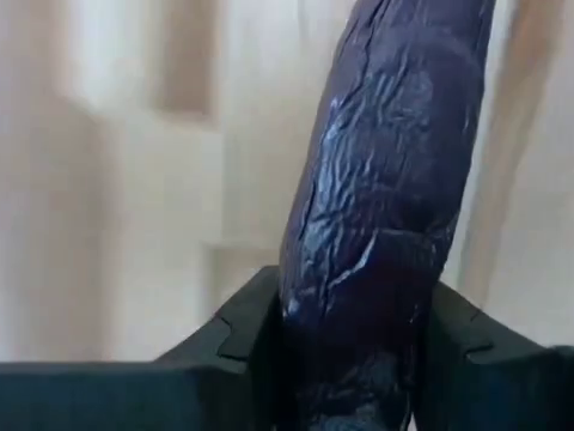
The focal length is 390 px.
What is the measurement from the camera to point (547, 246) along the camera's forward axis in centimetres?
13.5

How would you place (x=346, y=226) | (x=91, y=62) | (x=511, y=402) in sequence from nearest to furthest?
1. (x=511, y=402)
2. (x=346, y=226)
3. (x=91, y=62)

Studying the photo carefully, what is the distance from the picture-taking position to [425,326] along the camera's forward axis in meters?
0.075

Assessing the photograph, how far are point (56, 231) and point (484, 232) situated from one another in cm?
14.7

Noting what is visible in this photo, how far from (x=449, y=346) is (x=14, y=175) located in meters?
0.136

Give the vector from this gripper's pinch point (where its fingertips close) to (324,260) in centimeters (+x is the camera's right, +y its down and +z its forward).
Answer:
(-0.7, -1.2, -3.7)

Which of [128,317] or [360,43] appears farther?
[128,317]

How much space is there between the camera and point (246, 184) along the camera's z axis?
0.423ft

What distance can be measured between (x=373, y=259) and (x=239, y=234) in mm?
70

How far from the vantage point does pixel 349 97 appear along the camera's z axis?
0.231ft

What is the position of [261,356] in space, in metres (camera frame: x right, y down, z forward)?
(-0.004, 0.025, 0.068)

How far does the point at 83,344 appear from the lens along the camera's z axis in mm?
139

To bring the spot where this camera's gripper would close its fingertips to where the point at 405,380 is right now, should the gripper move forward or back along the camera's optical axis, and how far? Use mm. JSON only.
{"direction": "back", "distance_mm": 34}

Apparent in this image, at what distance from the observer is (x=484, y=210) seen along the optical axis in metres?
0.132

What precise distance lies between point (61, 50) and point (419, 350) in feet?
0.427

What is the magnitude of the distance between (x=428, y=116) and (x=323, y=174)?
21 mm

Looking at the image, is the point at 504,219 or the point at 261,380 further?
the point at 504,219

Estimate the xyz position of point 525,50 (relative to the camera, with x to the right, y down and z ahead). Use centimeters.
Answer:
(7.7, -5.3, 12.1)

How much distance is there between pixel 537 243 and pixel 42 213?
6.72 inches

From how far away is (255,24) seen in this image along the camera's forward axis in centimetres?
11.9

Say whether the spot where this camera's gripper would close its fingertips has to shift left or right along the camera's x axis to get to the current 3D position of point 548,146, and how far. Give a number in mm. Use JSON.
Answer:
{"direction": "right", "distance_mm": 75}

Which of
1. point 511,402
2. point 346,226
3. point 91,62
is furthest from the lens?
point 91,62

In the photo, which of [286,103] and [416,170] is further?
[286,103]

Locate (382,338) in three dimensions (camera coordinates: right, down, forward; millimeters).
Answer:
(18, 23, 73)

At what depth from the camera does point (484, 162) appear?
12.8 cm

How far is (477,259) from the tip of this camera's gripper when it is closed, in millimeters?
60

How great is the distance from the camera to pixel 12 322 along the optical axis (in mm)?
137
